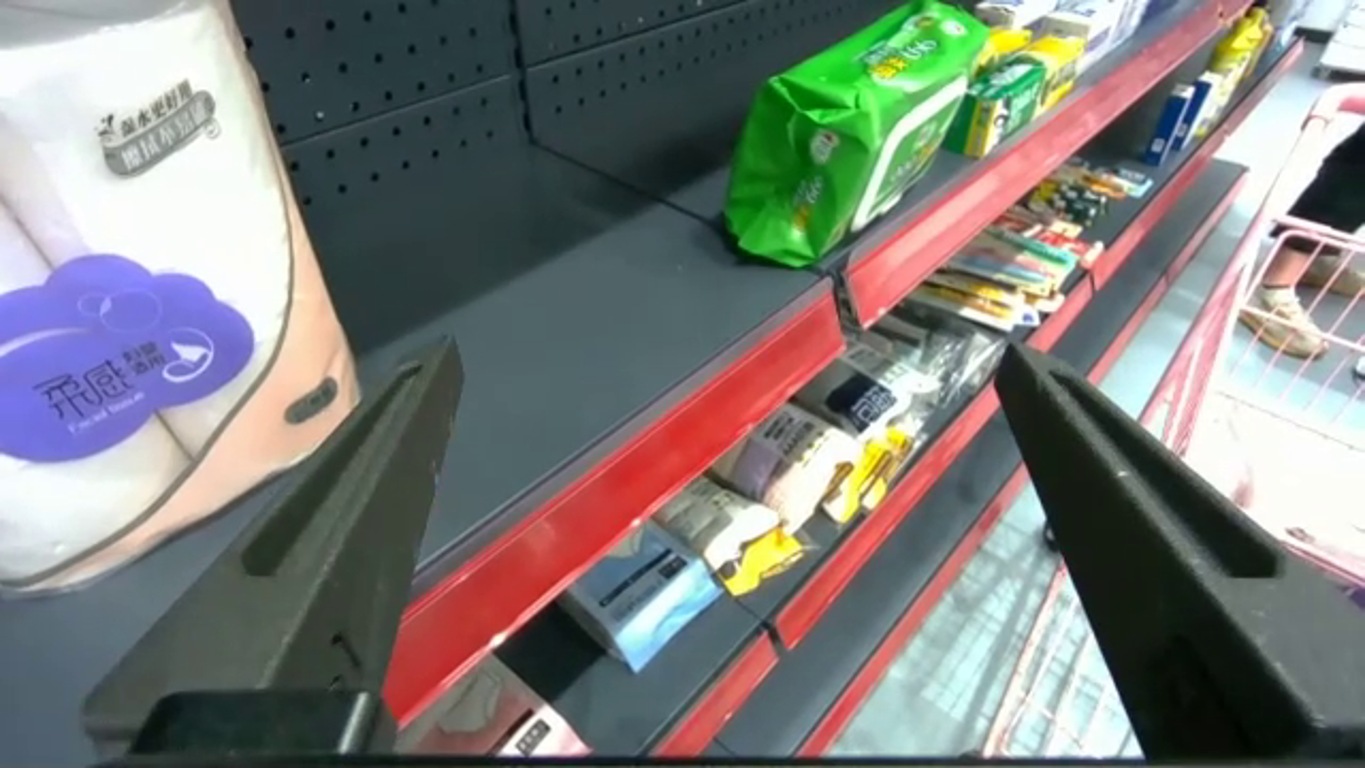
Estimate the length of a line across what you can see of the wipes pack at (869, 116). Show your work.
Real size ~ 20.9 cm
Edge pixels: (726, 214), (987, 36)
Size in pixels = sqrt((987 - 726)**2 + (214 - 36)**2) = 316 px
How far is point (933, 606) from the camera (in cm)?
120.8
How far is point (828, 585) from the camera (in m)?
0.781
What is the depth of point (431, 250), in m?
0.461
